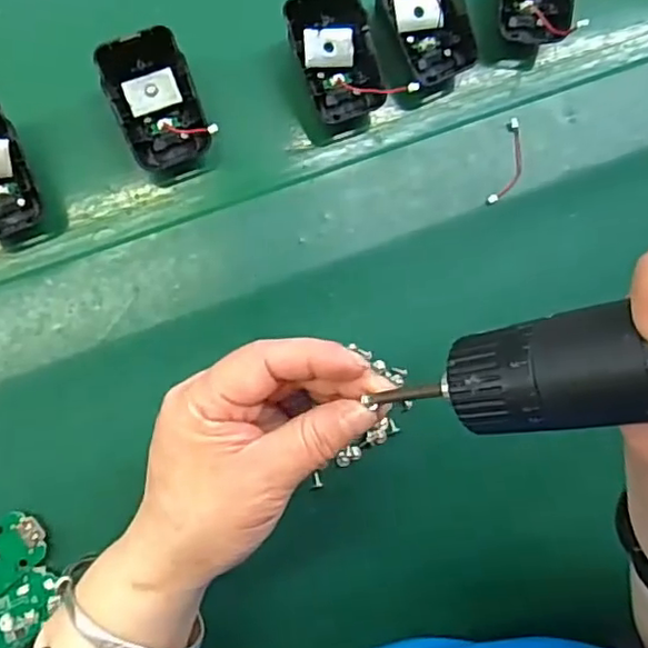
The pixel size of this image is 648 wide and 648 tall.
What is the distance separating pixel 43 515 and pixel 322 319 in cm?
17.8

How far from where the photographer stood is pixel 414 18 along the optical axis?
368 millimetres

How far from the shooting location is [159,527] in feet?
0.832

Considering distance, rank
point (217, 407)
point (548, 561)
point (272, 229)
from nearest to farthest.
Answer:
1. point (217, 407)
2. point (548, 561)
3. point (272, 229)

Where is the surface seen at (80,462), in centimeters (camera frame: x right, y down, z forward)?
(-12.9, 7.3, 35.3)

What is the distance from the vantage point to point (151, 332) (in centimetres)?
36.0

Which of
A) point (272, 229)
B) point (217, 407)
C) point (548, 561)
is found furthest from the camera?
point (272, 229)

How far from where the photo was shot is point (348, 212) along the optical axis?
371 millimetres

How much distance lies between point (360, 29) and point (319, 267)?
134 millimetres

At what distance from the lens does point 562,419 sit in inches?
7.68

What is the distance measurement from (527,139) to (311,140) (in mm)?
126

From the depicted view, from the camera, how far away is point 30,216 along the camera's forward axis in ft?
1.162

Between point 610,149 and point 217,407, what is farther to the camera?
point 610,149

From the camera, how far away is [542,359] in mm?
192

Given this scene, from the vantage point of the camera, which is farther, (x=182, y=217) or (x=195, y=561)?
(x=182, y=217)

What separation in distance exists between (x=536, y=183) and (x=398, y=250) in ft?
0.296

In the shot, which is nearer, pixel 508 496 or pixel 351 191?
pixel 508 496

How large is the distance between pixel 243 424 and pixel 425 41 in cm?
24.9

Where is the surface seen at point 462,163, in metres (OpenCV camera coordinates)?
(0.080, -0.093, 0.378)

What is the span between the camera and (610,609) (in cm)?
31.4

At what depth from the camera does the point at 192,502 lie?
25.1 cm

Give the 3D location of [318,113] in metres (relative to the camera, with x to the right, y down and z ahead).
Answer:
(-0.003, -0.121, 0.371)

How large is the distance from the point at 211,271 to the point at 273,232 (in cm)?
4.1
